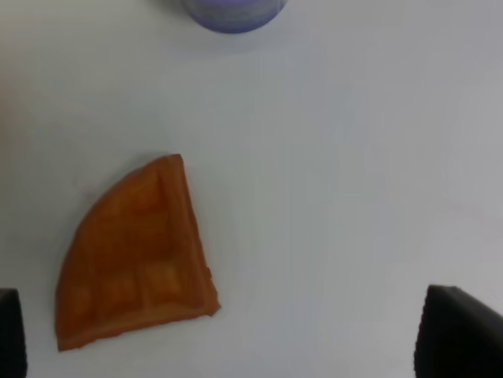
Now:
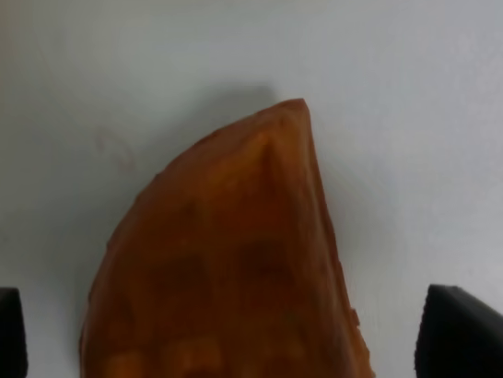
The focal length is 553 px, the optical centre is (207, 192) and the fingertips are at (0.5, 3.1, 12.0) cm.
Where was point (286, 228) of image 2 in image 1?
[168, 214]
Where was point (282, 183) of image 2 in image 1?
[166, 194]
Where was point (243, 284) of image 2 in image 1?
[145, 243]
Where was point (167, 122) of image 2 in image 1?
[113, 171]
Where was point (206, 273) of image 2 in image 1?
[127, 237]
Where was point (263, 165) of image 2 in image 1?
[158, 186]
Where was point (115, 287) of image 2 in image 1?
[79, 245]
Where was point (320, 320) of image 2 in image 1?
[185, 264]
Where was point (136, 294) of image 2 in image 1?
[90, 249]
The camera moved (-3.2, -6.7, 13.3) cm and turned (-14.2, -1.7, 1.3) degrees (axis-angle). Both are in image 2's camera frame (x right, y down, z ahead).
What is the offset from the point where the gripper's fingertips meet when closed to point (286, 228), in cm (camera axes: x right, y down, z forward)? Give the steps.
Same point in image 1: (168, 214)
Lens distortion: small
Without the rotation = (168, 214) rotated by (14.2, 1.7, -1.3) degrees = (183, 76)
Shift in y = 76 - 228 = -152 px
Pixels from centre = 76 - 192 = -116 px
Depth = (focal length · move down - pixels from centre · move ahead) / shift = (553 · (-6.7) - (-116) · 13.3) / (-152) = (-3705.1 - (-1542.8)) / (-152) = -2162.3 / (-152) = 14.2 cm
Right of the camera = (x - centre x) · depth / focal length = (286 - 207) · 14.2 / 553 = 2.0 cm
Down from the camera = (y - centre y) · depth / focal length = (228 - 192) · 14.2 / 553 = 0.9 cm
From the fingertips = (right, down, depth) - fingertips = (2.0, 0.9, 14.2) - (0.5, 3.1, 12.0) = (1.5, -2.2, 2.2) cm
If I closed now, would that point be between the fingertips? no
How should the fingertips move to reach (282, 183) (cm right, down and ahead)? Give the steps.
Same point in image 1: (166, 194)
Lens distortion: small
Without the rotation = (166, 194) rotated by (14.2, 1.7, -1.3) degrees = (180, 55)
Shift in y = 55 - 183 = -128 px
Pixels from centre = 55 - 192 = -137 px
Depth = (focal length · move down - pixels from centre · move ahead) / shift = (553 · (-6.7) - (-137) · 13.3) / (-128) = (-3705.1 - (-1822.1)) / (-128) = -1883 / (-128) = 14.7 cm
Right of the camera = (x - centre x) · depth / focal length = (282 - 207) · 14.7 / 553 = 2.0 cm
Down from the camera = (y - centre y) · depth / focal length = (183 - 192) · 14.7 / 553 = -0.2 cm
From the fingertips = (right, down, depth) - fingertips = (2.0, -0.2, 14.7) - (0.5, 3.1, 12.0) = (1.5, -3.3, 2.7) cm
If I closed now, would that point be between the fingertips? no
